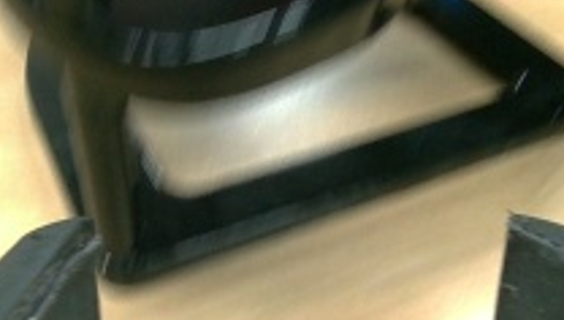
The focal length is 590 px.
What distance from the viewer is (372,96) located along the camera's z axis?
31.2 cm

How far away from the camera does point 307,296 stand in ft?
0.714

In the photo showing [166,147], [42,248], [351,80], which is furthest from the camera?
[351,80]

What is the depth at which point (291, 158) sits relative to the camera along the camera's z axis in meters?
0.271

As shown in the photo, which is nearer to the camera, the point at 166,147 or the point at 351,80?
the point at 166,147

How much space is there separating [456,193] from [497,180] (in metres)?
0.023

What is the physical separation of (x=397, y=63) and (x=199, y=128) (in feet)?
0.396

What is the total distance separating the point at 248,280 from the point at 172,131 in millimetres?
90

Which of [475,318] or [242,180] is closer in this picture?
[475,318]

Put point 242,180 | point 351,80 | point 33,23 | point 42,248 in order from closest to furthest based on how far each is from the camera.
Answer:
point 42,248 → point 33,23 → point 242,180 → point 351,80

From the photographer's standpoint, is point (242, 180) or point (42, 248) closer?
point (42, 248)

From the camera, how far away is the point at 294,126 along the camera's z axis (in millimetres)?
288

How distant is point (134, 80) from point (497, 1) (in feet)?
1.015

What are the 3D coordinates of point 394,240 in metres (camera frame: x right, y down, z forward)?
(0.045, 0.033, 0.243)

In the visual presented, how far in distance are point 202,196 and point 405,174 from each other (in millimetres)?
89

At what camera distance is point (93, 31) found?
0.470 ft

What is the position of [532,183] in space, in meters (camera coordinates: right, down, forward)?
(0.113, 0.011, 0.276)

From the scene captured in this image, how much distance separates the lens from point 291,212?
23.6 centimetres

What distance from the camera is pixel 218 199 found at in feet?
0.769

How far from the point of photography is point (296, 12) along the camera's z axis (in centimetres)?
15.3

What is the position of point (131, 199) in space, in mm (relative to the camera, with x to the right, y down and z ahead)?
(-51, 13, 196)

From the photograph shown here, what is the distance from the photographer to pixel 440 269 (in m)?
0.234
